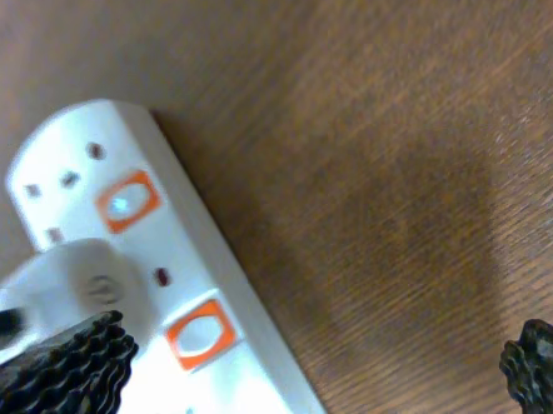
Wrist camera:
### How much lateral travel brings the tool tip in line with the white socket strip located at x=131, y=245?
68 millimeters left

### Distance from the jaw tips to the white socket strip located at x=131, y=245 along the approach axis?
Approximately 49 millimeters

